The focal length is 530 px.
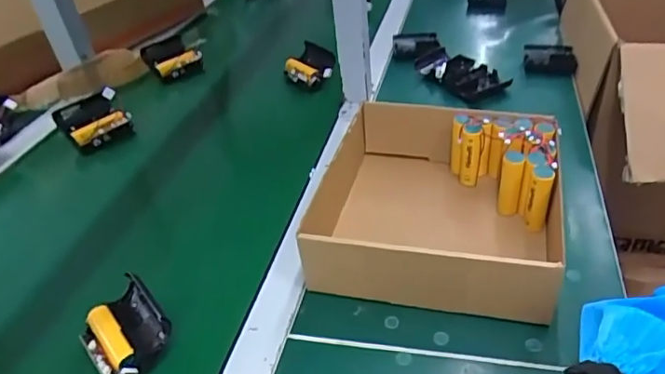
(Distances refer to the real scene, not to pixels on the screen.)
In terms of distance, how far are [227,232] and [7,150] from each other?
2.160ft

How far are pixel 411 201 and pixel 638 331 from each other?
32.4 centimetres

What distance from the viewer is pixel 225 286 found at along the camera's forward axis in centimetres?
143.2

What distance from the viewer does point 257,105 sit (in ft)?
4.247

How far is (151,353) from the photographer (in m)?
0.450

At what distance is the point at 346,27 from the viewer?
2.333 ft

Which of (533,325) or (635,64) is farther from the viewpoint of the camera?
(635,64)

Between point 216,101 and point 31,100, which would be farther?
point 216,101

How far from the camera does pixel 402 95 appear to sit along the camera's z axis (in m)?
0.840

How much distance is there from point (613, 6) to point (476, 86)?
0.373m

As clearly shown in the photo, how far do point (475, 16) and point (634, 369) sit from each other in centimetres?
93.5

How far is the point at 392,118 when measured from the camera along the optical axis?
631 mm

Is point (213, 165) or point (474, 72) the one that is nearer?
point (474, 72)

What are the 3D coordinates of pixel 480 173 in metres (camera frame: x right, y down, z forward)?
(0.176, -0.016, 0.611)

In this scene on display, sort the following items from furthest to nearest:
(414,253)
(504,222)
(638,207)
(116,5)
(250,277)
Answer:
(250,277), (116,5), (638,207), (504,222), (414,253)

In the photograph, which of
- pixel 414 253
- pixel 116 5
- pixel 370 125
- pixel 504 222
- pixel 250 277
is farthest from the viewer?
pixel 250 277

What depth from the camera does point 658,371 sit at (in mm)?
297

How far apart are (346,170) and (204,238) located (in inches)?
34.92

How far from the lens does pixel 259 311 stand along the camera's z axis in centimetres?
49.7

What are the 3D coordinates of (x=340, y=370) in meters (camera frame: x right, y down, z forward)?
(0.007, 0.153, 0.438)

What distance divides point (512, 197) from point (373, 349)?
0.217 metres

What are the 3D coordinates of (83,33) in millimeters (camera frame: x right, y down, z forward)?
(-382, -237, 863)

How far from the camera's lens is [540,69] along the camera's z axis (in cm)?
80.9
